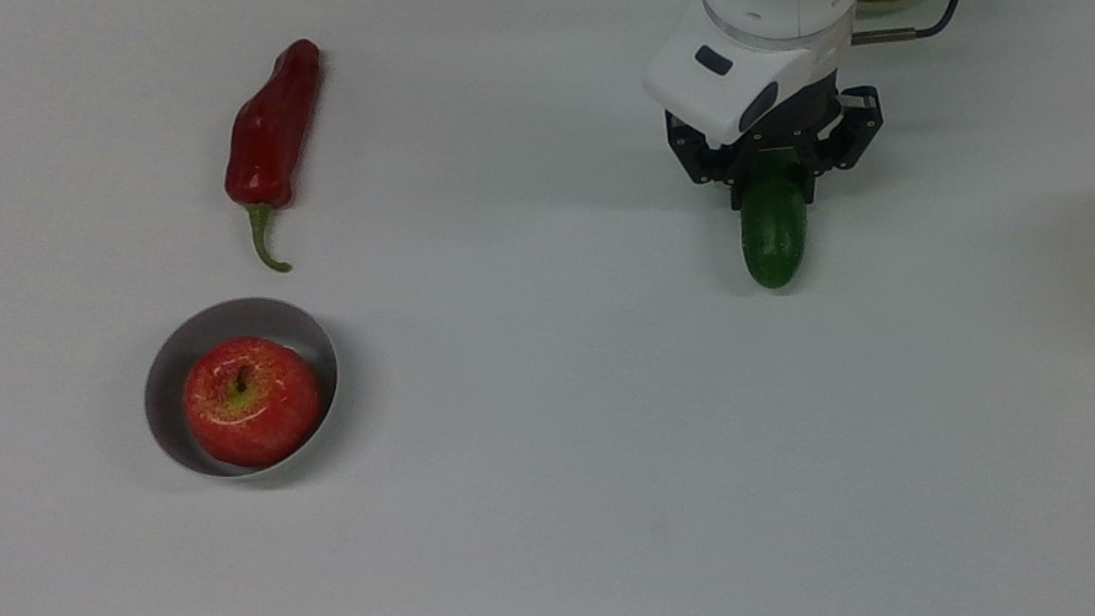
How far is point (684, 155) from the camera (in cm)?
83.3
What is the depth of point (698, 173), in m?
0.853
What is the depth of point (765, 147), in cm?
83.7
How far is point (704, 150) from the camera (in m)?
0.864
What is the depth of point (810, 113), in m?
0.769
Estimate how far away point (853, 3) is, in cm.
70.2
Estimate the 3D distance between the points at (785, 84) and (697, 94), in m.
0.050
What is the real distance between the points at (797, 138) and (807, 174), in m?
0.063
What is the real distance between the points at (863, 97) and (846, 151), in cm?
4.0
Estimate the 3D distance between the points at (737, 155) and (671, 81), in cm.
13.7
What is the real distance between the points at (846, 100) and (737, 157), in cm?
7.8
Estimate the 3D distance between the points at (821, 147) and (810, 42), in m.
0.179
